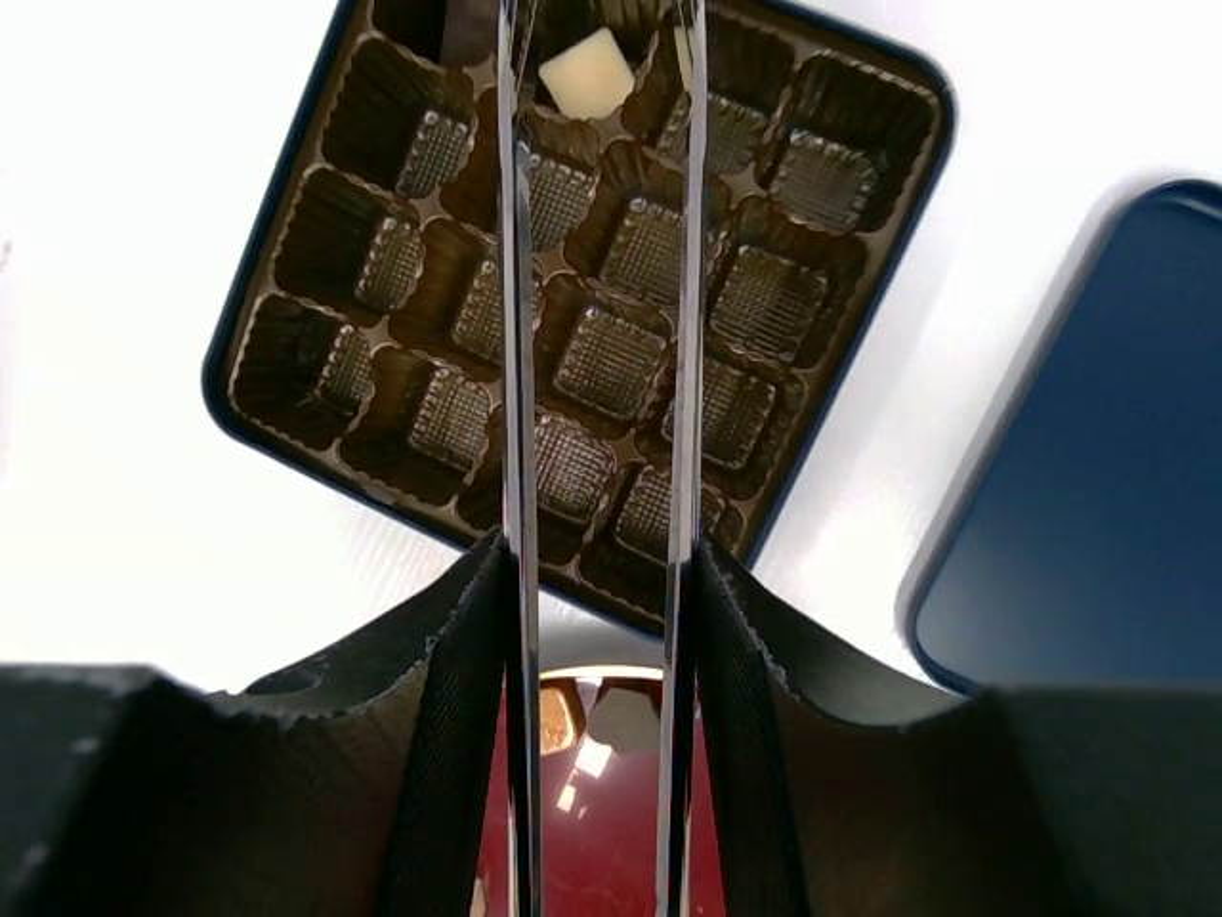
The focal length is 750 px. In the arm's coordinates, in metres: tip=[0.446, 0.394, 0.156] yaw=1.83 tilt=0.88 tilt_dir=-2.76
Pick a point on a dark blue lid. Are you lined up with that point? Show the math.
Dark blue lid: pixel (1075, 572)
Spot straight below the gripper: (653, 505)
Offset right in the image ≈ 0.147 m
Offset up in the image ≈ -0.022 m
Image right, in the arm's axes = (cos(yaw), sin(yaw)) = (cos(1.83), sin(1.83)) = (-0.256, 0.967)
Image up, in the arm's axes = (-sin(yaw), cos(yaw)) = (-0.967, -0.256)
Move = offset right × image right + offset up × image up = 0.147 × (-0.256, 0.967) + (-0.022) × (-0.967, -0.256) = (-0.016, 0.148) m
Goal = tip + move = (0.446, 0.394) + (-0.016, 0.148) = (0.430, 0.542) m
Length of the move = √((-0.016)² + 0.148²) = 0.149 m
Lined up (within 0.02 m)? 0.149 ≥ 0.02, so no
